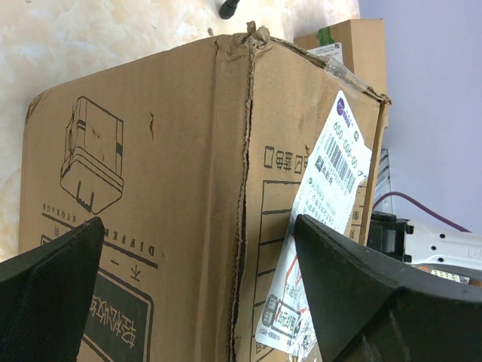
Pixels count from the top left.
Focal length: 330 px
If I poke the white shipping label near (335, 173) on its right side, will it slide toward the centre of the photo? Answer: yes
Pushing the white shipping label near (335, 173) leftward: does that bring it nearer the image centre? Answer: yes
